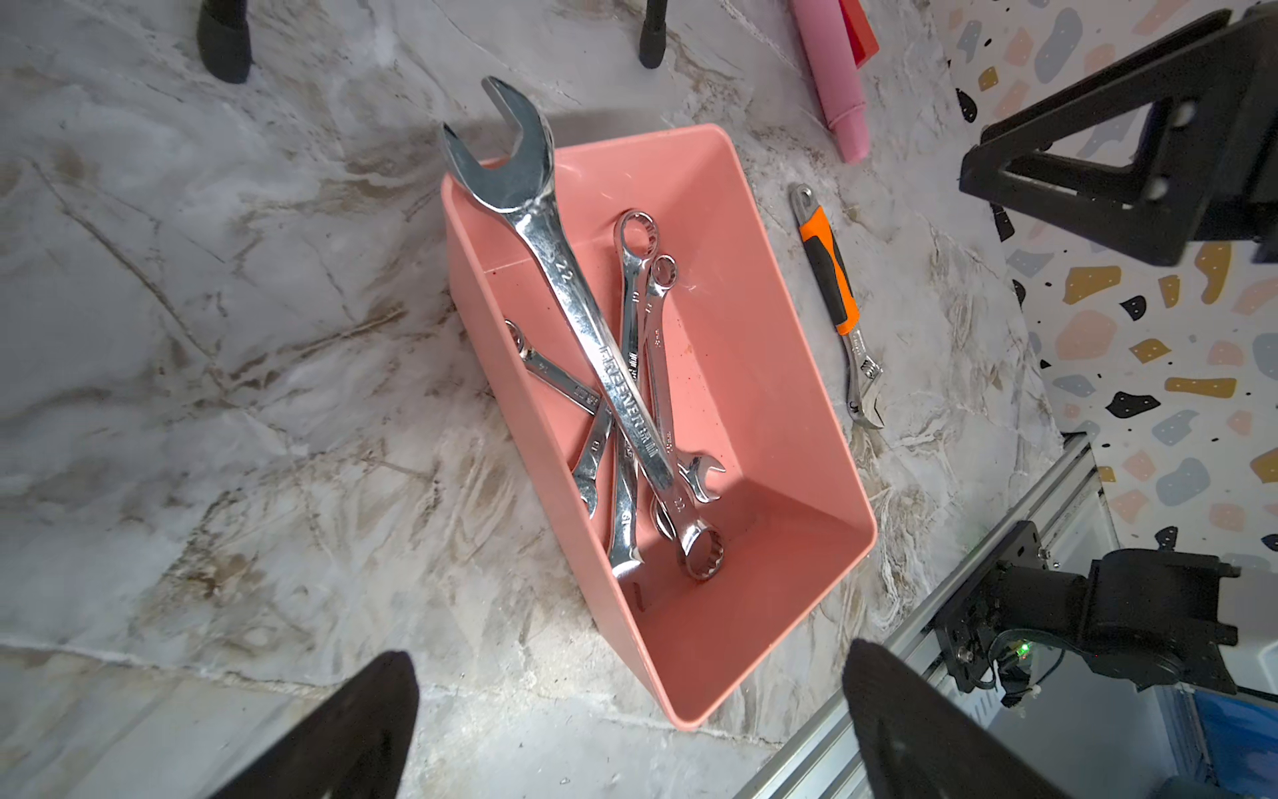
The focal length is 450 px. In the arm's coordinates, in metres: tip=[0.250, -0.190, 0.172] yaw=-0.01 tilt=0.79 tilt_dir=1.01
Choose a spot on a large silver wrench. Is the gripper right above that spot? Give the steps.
Large silver wrench: at (512, 190)
Where the gripper would land: (487, 572)
Error right in the picture ≈ -0.016 m, after correcting for the viewing angle (in raw pixels, the point is right of the landing spot)
Error up in the picture ≈ 0.141 m
Picture right, in the arm's axes = (cos(yaw), sin(yaw)) = (cos(-0.01), sin(-0.01)) = (1.000, -0.010)
Picture up, in the arm's axes = (-sin(yaw), cos(yaw)) = (0.010, 1.000)
Move = error right × picture right + error up × picture up = -0.016 × (1.000, -0.010) + 0.141 × (0.010, 1.000) = (-0.015, 0.141) m
Goal = tip + move = (0.250, -0.190) + (-0.015, 0.141) = (0.235, -0.049) m
Distance to move = √((-0.015)² + 0.141²) = 0.142 m
Lined up (within 0.02 m)? 0.142 ≥ 0.02, so no
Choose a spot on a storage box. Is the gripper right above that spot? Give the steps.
Storage box: at (689, 634)
Where the gripper would land: (487, 572)
Error right in the picture ≈ 0.100 m
Error up in the picture ≈ -0.031 m
Picture right, in the arm's axes = (cos(yaw), sin(yaw)) = (cos(-0.01), sin(-0.01)) = (1.000, -0.010)
Picture up, in the arm's axes = (-sin(yaw), cos(yaw)) = (0.010, 1.000)
Move = error right × picture right + error up × picture up = 0.100 × (1.000, -0.010) + (-0.031) × (0.010, 1.000) = (0.100, -0.032) m
Goal = tip + move = (0.250, -0.190) + (0.100, -0.032) = (0.350, -0.222) m
Distance to move = √(0.100² + (-0.032)²) = 0.105 m
Lined up (within 0.02 m)? 0.105 ≥ 0.02, so no
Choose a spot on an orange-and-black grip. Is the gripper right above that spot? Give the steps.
Orange-and-black grip: at (819, 237)
Where the gripper would land: (487, 572)
Error right in the picture ≈ 0.246 m
Error up in the picture ≈ 0.233 m
Picture right, in the arm's axes = (cos(yaw), sin(yaw)) = (cos(-0.01), sin(-0.01)) = (1.000, -0.010)
Picture up, in the arm's axes = (-sin(yaw), cos(yaw)) = (0.010, 1.000)
Move = error right × picture right + error up × picture up = 0.246 × (1.000, -0.010) + 0.233 × (0.010, 1.000) = (0.248, 0.231) m
Goal = tip + move = (0.250, -0.190) + (0.248, 0.231) = (0.498, 0.041) m
Distance to move = √(0.248² + 0.231²) = 0.339 m
Lined up (within 0.02 m)? 0.339 ≥ 0.02, so no
